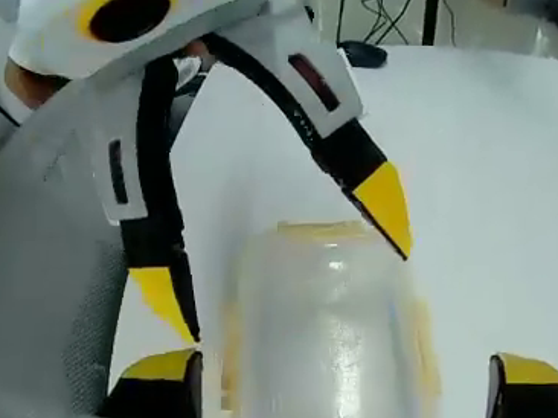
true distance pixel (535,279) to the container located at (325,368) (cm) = 20.5
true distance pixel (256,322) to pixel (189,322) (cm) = 11.3
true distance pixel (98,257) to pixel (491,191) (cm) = 43.4
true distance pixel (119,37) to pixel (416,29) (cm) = 296.9
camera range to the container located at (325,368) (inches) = 8.6
